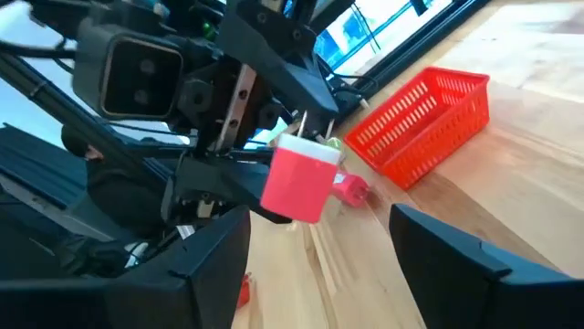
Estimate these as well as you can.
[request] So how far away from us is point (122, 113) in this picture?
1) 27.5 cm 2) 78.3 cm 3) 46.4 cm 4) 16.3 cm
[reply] 4)
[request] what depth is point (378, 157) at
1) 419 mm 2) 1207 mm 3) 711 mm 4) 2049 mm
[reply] 1)
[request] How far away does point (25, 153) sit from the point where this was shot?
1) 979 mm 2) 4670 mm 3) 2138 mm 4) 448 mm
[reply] 3)
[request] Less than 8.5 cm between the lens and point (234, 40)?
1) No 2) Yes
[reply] 1)
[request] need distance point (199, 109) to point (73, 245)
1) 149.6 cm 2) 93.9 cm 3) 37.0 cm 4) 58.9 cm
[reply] 4)
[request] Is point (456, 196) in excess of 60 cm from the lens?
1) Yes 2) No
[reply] 2)
